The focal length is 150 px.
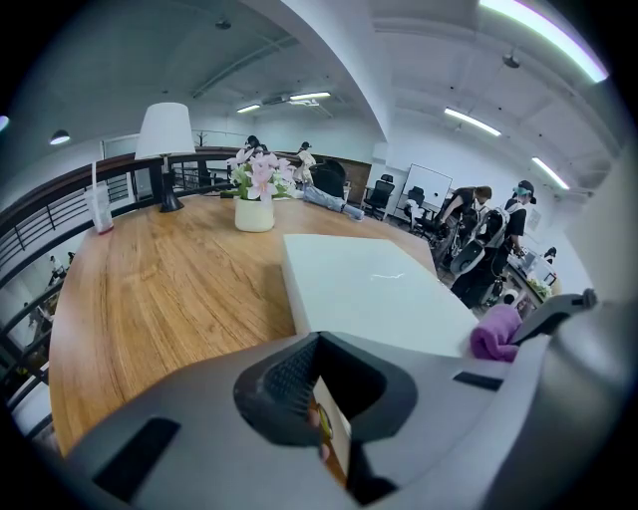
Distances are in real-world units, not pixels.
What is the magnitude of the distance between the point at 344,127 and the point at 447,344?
512.5 cm

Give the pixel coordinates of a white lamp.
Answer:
(164, 134)

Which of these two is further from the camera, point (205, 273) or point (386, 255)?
point (386, 255)

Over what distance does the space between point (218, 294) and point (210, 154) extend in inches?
34.22

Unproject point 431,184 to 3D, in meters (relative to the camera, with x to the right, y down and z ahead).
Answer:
(2.887, -1.869, 3.098)

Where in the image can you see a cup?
(101, 207)

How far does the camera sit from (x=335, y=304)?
14.9 centimetres

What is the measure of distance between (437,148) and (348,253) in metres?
4.673

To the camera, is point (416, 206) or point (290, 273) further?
point (416, 206)

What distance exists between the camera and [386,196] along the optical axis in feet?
11.052

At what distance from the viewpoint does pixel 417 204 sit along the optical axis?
129.93 inches

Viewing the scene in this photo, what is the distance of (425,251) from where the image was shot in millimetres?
494

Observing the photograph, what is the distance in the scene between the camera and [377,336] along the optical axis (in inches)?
5.16

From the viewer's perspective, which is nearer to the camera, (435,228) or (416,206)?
(435,228)

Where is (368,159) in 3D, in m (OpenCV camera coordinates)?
(1.373, -2.691, 3.594)

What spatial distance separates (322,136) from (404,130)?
2333 mm

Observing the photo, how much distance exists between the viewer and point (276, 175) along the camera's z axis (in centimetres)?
30.1

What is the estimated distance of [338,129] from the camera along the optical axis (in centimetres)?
357.6

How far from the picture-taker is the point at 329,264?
201 mm
